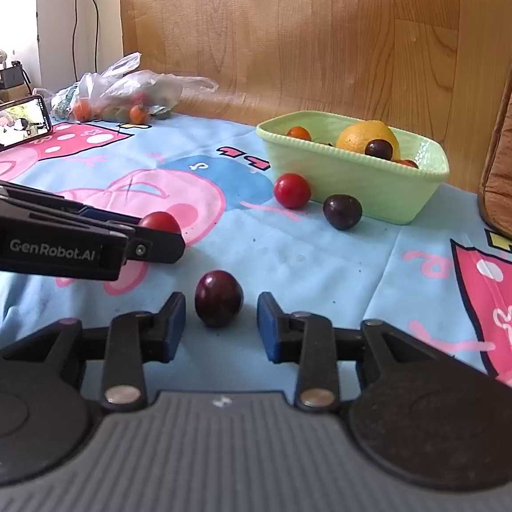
**How much is the width of the red cherry tomato at pixel (292,192) in centimetres?**
Approx. 2.9 centimetres

**How much distance separates the camera from the phone in centimetres?**
Approx. 40.9 centimetres

**Give an estimate of the distance between the phone at pixel (2,127) and the red cherry tomato at pixel (292,192). (in centimetres)**
Approx. 44.0 centimetres

**From this vantage point, how far off is the red cherry tomato at pixel (292,192) in centimetres?**
Approx. 24.8 centimetres

